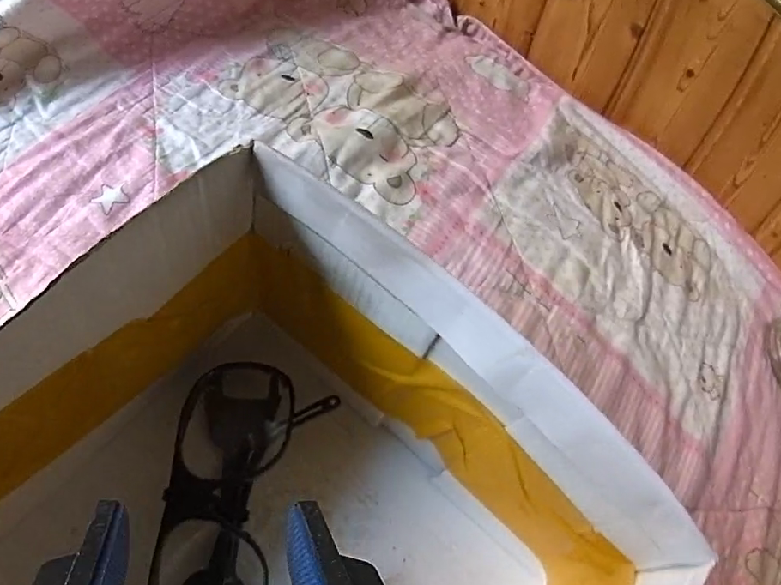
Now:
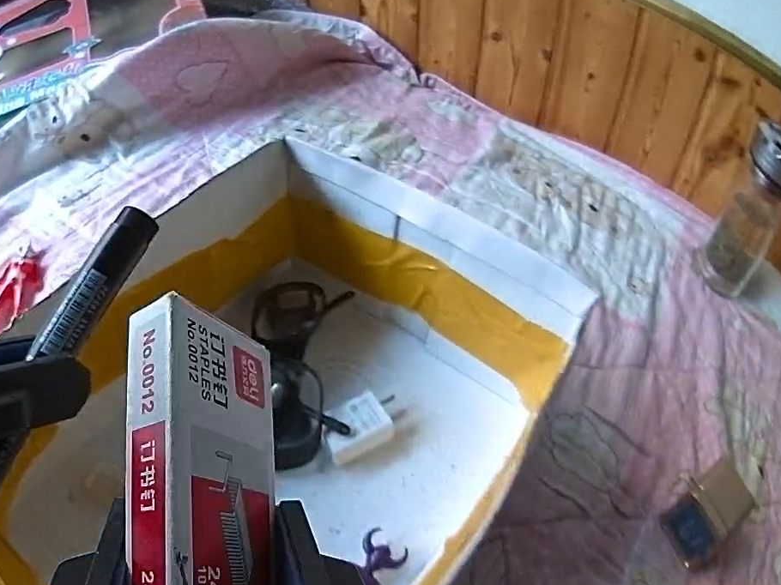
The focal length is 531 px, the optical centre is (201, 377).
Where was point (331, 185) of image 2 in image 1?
[329, 247]
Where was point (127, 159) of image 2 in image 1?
[46, 108]
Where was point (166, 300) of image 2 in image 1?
moved
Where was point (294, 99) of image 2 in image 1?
[285, 30]
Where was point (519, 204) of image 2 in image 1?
[582, 234]
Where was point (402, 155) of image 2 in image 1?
[430, 133]
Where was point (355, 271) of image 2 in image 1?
[348, 365]
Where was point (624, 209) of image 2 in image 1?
[700, 256]
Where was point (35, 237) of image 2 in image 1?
out of view
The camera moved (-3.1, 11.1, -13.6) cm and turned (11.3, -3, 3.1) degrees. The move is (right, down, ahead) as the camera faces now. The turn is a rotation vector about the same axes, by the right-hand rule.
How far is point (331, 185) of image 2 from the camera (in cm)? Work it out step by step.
Same point in image 1: (329, 247)
Lens distortion: too large to triangulate
Depth by eye ≈ 32.0 cm
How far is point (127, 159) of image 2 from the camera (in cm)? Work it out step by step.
Same point in image 1: (46, 108)
Lens distortion: too large to triangulate
Depth by eye ≈ 55.0 cm
